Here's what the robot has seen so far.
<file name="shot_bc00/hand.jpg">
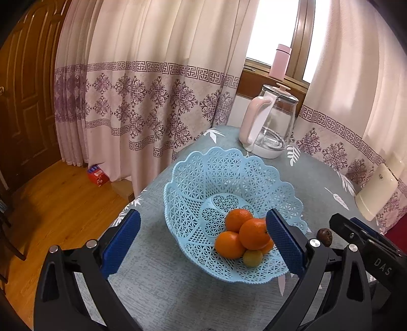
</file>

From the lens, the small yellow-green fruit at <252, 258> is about 0.158 m away.
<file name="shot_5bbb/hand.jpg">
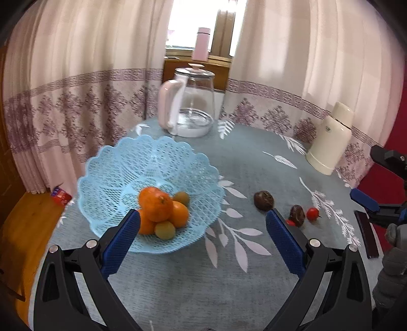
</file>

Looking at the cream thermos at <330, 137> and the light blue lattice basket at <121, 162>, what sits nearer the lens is the light blue lattice basket.
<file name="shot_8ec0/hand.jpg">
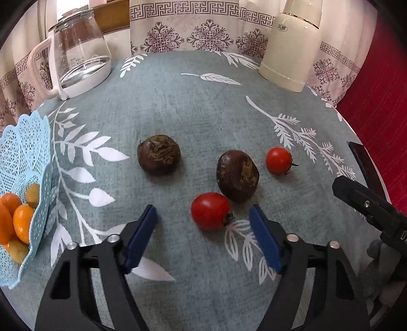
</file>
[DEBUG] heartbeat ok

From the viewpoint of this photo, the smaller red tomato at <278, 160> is 0.140 m away.
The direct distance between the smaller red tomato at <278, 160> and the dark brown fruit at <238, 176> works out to 0.054 m.
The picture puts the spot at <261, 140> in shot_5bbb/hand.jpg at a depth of 0.496 m.
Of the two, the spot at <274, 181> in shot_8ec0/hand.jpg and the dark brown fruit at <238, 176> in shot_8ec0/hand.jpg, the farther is the spot at <274, 181> in shot_8ec0/hand.jpg.
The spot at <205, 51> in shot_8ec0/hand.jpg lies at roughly 0.361 m from the camera.
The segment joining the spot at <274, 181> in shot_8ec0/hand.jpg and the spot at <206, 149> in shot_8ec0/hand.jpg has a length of 0.078 m.
